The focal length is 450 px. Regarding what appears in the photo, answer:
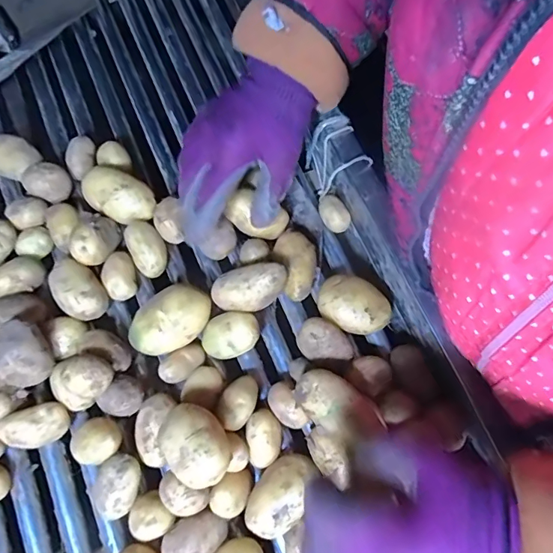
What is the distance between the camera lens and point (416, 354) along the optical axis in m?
0.386

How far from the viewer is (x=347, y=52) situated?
1.165ft

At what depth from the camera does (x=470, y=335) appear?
0.274 metres

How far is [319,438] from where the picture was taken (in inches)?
13.94

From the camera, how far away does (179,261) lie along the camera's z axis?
0.447m

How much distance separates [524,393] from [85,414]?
350 millimetres

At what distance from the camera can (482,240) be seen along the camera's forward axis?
22.2 cm

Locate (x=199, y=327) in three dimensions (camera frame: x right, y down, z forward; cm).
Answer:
(-6.6, 4.6, 39.4)

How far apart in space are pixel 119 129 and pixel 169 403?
1.021ft

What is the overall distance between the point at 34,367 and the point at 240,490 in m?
0.194

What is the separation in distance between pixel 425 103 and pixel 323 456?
0.888 ft

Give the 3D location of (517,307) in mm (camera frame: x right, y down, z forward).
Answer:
(126, 16, 224)

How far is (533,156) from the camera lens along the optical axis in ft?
0.600

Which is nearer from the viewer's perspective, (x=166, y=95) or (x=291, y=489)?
(x=291, y=489)

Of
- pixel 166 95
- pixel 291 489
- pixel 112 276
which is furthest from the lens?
pixel 166 95

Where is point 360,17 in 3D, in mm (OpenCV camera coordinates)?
(64, -193, 341)

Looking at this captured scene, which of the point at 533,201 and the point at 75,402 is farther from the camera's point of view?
the point at 75,402

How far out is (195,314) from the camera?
389 millimetres

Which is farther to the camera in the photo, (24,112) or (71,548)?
(24,112)

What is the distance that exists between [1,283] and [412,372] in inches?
14.74

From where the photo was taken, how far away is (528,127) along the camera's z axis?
7.14 inches

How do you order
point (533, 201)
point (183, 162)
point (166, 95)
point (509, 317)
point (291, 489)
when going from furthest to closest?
point (166, 95)
point (183, 162)
point (291, 489)
point (509, 317)
point (533, 201)

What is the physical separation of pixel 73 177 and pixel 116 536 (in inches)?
13.40
